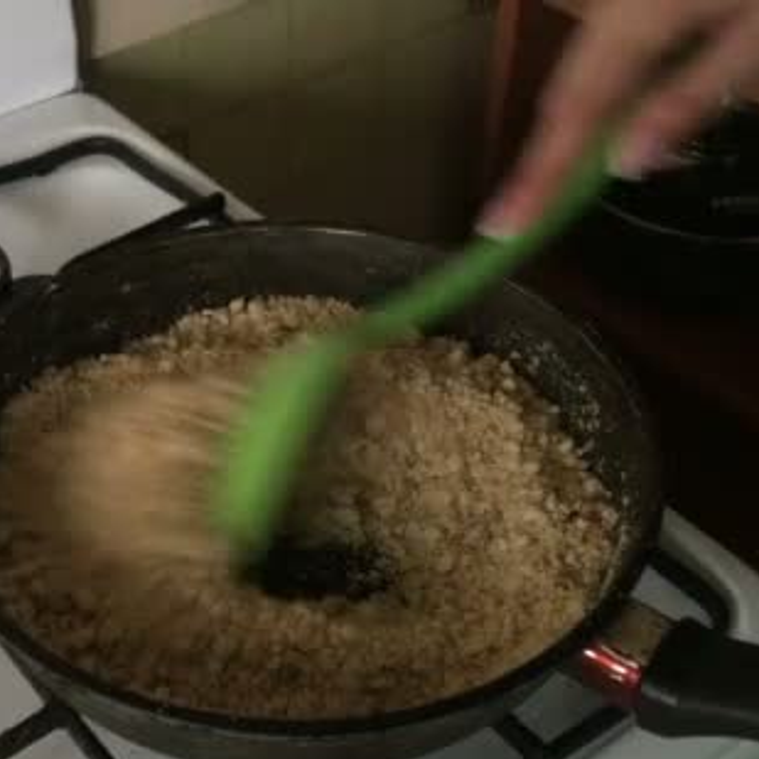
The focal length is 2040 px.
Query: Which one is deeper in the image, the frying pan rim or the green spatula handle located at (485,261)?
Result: The green spatula handle.
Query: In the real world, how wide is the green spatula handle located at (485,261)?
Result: 17 millimetres.
